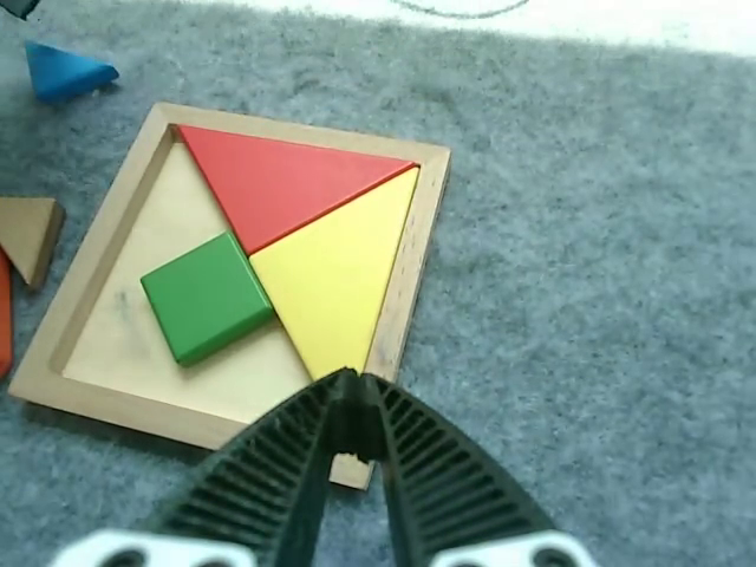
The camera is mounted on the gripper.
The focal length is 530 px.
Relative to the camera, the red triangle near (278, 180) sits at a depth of 0.19 meters.
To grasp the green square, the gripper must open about 0.03 meters.
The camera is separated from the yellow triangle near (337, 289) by 0.17 meters.
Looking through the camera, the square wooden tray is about 0.18 meters away.
